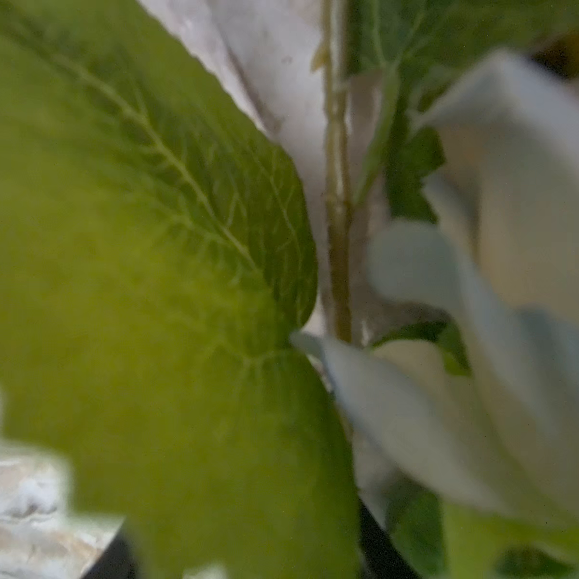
Query: Is the thin stem at pixel (333, 53) left or right of the robot hand?
Result: It's right for the thin stem at pixel (333, 53).
Query: What's the depth of the thin stem at pixel (333, 53) in this frame? Measure in millimetres.
Result: Close to 69 millimeters.
Query: If I want the jaws centered on the thin stem at pixel (333, 53) vertically in the wrist view, how far up or down do I go? Measure in millimetres.
Result: Jog 98 millimeters up.
